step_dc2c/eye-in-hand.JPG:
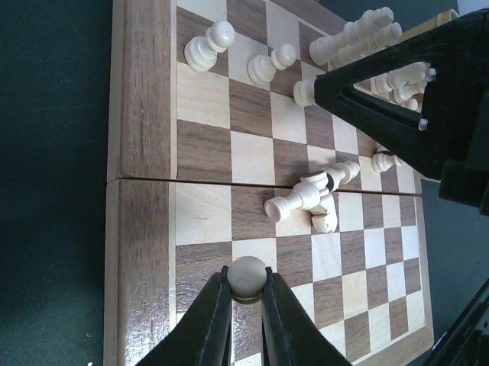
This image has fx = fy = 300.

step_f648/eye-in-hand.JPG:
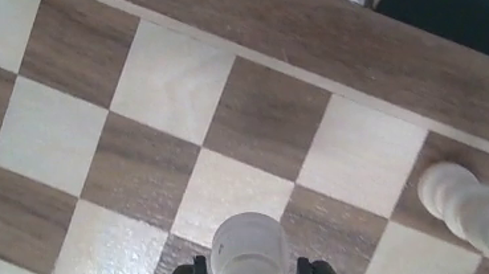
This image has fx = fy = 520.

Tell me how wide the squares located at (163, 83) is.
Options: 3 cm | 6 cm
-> 3 cm
